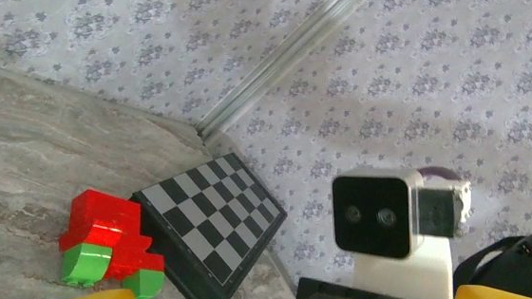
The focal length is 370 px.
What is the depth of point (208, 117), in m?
0.869
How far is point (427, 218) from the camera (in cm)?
17.2
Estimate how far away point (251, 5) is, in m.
0.669
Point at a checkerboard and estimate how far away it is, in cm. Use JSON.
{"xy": [217, 214], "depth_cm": 57.9}
